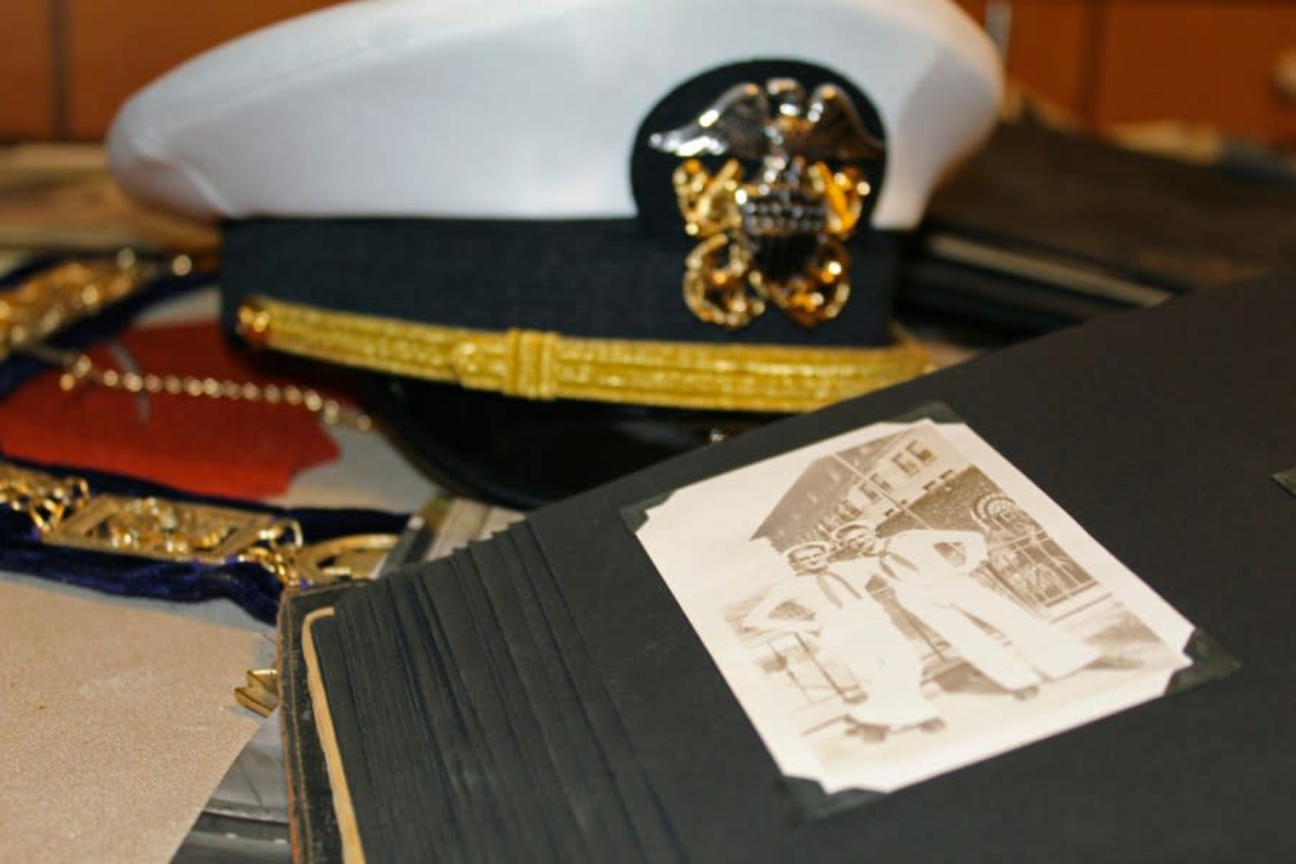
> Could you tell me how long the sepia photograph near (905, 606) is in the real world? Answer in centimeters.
It comes to about 11.2 centimeters.
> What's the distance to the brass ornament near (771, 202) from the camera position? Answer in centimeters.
About 53.1 centimeters.
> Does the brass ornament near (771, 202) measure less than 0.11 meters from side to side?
Yes
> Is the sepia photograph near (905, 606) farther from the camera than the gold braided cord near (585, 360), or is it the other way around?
I'd go with the gold braided cord.
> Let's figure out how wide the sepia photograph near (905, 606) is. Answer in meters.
0.074 meters wide.
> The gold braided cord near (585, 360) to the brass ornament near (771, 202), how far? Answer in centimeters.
I'd say 6.3 centimeters.
